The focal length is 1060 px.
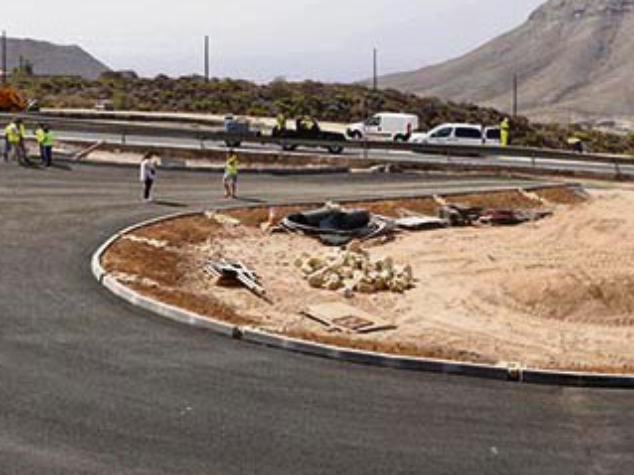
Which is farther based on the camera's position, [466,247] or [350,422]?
[466,247]

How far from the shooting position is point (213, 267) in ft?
75.3

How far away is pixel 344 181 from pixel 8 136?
12.1 m

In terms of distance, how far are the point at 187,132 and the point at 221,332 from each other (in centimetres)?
2495

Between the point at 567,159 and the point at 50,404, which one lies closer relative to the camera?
the point at 50,404

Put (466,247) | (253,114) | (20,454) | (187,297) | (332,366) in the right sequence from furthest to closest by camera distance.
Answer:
1. (253,114)
2. (466,247)
3. (187,297)
4. (332,366)
5. (20,454)

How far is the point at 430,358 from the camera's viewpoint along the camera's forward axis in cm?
1605

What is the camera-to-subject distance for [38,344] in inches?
620

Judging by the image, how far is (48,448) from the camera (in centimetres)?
1173

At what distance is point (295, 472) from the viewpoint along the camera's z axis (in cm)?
1159

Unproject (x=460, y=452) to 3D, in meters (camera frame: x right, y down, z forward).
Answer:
(1.62, 2.45, 12.53)

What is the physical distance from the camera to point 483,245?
28152 millimetres

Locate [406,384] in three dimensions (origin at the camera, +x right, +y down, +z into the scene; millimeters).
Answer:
(1224, 2032, 15081)

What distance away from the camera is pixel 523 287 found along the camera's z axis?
2252cm

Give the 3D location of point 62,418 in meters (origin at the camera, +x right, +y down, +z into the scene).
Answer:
(-3.06, 2.18, 12.73)

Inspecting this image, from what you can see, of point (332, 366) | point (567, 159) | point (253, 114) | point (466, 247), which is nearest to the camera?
point (332, 366)

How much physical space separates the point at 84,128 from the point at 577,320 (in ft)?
82.4

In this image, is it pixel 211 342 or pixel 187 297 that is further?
pixel 187 297

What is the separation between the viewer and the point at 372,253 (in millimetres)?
27254

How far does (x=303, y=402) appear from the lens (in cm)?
1402

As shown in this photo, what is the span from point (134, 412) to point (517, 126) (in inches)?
2670

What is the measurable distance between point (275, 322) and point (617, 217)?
16.6 meters

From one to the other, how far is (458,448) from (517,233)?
18427mm
